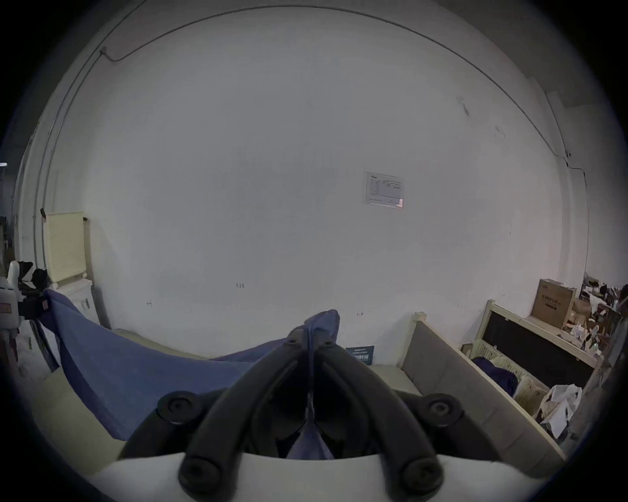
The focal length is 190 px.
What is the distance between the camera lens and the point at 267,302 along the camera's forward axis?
866 millimetres

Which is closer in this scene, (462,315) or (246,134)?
(246,134)

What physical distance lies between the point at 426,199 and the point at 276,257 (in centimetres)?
83.1

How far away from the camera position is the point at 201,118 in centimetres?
69.1

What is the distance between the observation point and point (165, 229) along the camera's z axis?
766 mm

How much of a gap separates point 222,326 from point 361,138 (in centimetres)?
119.1

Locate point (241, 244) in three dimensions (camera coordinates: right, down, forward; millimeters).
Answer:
(-336, -30, 817)

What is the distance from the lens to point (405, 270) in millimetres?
905

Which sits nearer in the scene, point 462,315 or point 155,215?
point 155,215

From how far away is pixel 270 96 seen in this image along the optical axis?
2.322 feet

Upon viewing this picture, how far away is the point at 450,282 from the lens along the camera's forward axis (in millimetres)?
946

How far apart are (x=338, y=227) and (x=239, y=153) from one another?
0.587m

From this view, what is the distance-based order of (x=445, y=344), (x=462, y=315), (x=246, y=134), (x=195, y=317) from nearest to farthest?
1. (x=445, y=344)
2. (x=246, y=134)
3. (x=195, y=317)
4. (x=462, y=315)

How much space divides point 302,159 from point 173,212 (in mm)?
698

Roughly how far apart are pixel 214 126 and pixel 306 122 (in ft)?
1.538

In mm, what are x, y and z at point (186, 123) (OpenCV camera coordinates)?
(-687, -689, 684)

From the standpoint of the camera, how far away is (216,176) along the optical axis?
0.756 metres

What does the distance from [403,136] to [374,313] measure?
0.963 meters

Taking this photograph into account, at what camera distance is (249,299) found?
0.855 m

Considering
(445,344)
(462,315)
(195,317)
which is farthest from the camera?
(462,315)

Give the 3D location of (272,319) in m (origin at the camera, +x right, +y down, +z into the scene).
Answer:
(-0.209, 0.340, 0.878)

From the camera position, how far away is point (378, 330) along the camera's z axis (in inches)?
37.08
